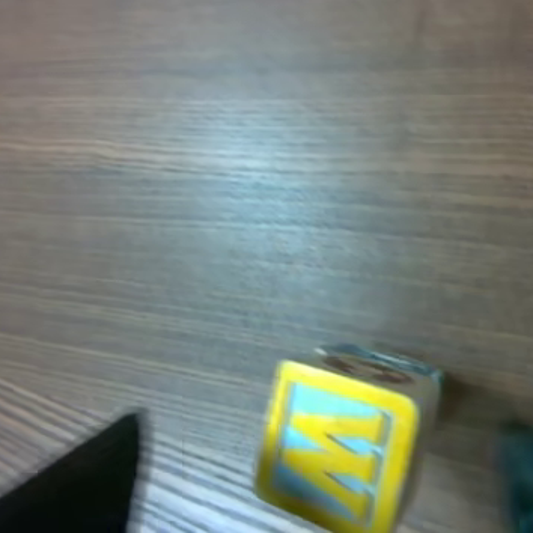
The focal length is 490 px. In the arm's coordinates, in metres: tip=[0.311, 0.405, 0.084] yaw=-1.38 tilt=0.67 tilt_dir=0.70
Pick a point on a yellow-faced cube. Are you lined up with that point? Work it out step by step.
Yellow-faced cube: at (354, 395)
Where the gripper would land, going straight down: (327, 436)
Offset right in the image: about 0.006 m
Offset up in the image: about 0.008 m
Image right, in the arm's axes = (cos(yaw), sin(yaw)) = (cos(-1.38), sin(-1.38)) = (0.190, -0.982)
Image up, in the arm's axes = (-sin(yaw), cos(yaw)) = (0.982, 0.190)
Move = offset right * image right + offset up * image up = 0.006 * (0.190, -0.982) + 0.008 * (0.982, 0.190) = (0.009, -0.004) m
Target = tip + move = (0.311, 0.405) + (0.009, -0.004) = (0.320, 0.401) m
Distance to move = sqrt(0.009^2 + (-0.004)^2) = 0.010 m
Lined up (within 0.02 m)? 0.010 < 0.02, so yes
